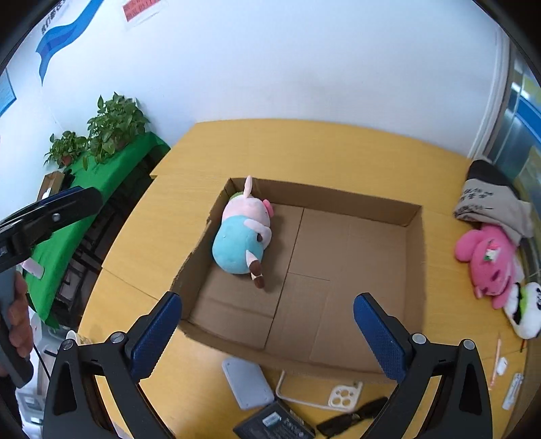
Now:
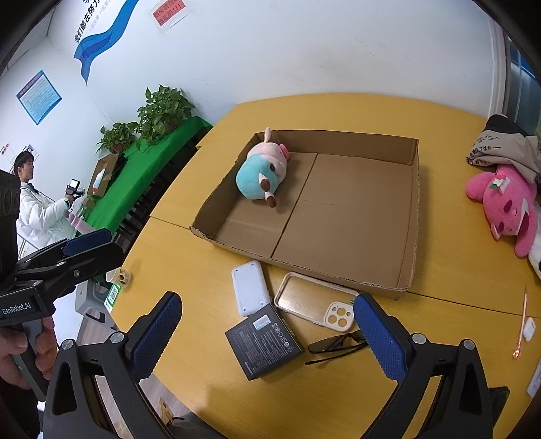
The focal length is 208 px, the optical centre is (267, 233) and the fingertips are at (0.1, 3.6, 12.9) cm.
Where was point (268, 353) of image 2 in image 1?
out of view
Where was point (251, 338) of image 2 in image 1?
[262, 433]
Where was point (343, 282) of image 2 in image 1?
[343, 374]
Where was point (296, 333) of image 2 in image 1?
[304, 418]
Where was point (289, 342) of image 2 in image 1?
[303, 432]
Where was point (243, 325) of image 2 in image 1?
[252, 423]
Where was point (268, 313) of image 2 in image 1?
[277, 411]
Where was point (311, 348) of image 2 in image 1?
[324, 430]
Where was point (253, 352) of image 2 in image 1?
out of view
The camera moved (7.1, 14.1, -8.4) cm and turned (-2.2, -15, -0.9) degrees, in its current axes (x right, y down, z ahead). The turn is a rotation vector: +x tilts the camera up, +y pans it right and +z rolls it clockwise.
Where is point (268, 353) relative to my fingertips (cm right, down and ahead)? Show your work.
Match in image 1: out of view, so can't triangulate
Depth ≈ 28.2 cm
Right of the camera ≈ 0.1 cm
Down from the camera ≈ 18.7 cm
From the fingertips = (right, down, depth) - fingertips = (0.1, 18.7, 28.2) - (0.1, 3.6, 12.9) = (0.0, 15.1, 15.3) cm
Between the fingers? no
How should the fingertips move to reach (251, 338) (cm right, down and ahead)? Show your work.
Match in image 1: (262, 433)
Lens distortion: too large to triangulate
Depth ≈ 30.4 cm
Right of the camera ≈ -2.7 cm
Down from the camera ≈ 17.0 cm
From the fingertips = (right, down, depth) - fingertips = (-2.7, 17.0, 30.4) - (0.1, 3.6, 12.9) = (-2.8, 13.4, 17.5) cm
Between the fingers? no
